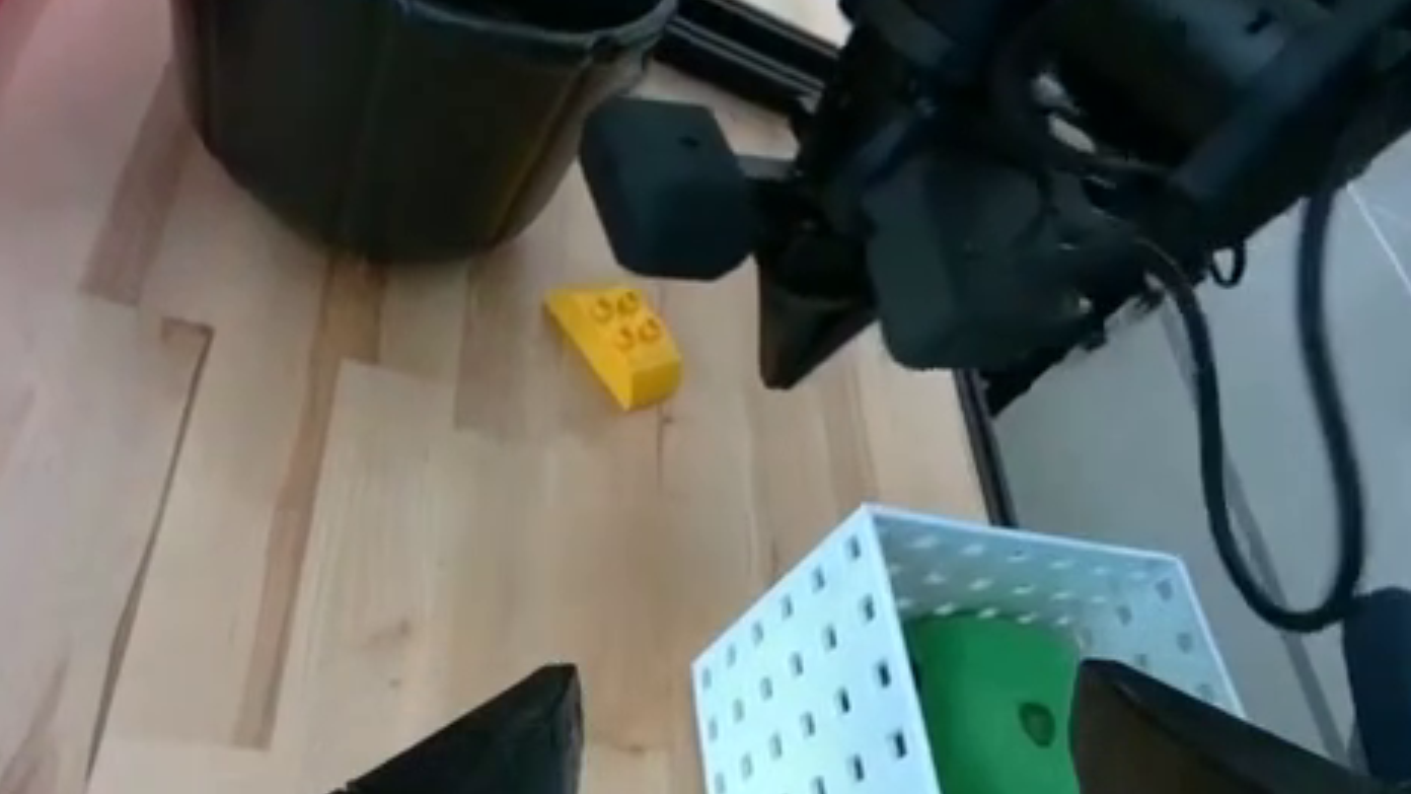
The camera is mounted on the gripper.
If the green block at <992, 661> should be pushed toward the yellow block at <621, 336>, do the fingers go on its right or left side in the camera image?
Answer: Right
If this shot were displayed mirrored, like a selfie preview, is the yellow block at <621, 336> on the left or right of the green block at <992, 661>?
Answer: Right
If y coordinates were measured upward from the bottom edge of the photo, which of the yellow block at <621, 336> or the green block at <992, 661> would have the smaller y?
Answer: The green block
Cropping in from just one edge, from which edge, bottom or top, would the green block at <992, 661> survive longer than the yellow block at <621, 336>?
Answer: Top
